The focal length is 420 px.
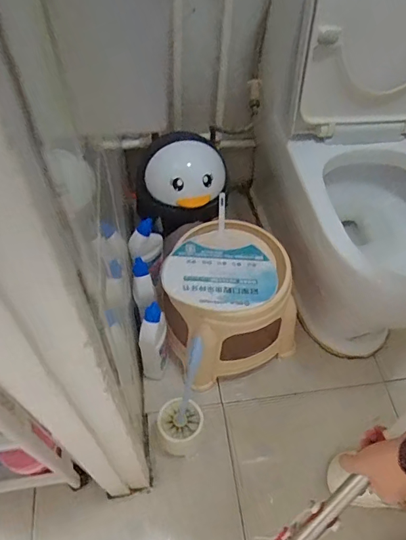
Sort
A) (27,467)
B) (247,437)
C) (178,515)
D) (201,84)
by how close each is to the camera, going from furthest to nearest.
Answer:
(201,84), (247,437), (178,515), (27,467)

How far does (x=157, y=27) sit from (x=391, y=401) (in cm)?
100.8

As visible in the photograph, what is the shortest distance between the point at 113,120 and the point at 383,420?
3.089 feet

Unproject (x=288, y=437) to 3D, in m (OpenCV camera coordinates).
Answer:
(0.200, 0.391, 0.934)

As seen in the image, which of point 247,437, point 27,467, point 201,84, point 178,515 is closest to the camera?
point 27,467

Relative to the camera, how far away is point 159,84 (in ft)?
3.518

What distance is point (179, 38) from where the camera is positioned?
100.1 centimetres

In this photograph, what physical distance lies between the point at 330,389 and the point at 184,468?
39.3 centimetres

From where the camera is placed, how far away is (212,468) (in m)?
0.883

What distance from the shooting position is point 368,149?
96.4 centimetres

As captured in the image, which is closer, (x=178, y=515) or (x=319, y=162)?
(x=178, y=515)

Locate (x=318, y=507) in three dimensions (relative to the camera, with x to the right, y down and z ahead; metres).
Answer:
(0.143, 0.294, 0.489)

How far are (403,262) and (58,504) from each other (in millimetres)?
921

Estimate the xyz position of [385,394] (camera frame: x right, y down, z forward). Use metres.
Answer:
(0.448, 0.308, 0.988)

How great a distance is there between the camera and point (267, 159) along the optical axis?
1.243 meters

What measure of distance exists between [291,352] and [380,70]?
63.3cm

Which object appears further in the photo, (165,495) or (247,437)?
(247,437)

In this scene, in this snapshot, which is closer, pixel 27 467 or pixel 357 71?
pixel 27 467

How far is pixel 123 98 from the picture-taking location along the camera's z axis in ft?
3.269

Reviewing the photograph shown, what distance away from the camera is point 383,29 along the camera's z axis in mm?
809

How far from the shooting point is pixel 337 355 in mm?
1038

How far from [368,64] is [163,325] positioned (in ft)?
2.139

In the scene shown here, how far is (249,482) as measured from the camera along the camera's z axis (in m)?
0.875
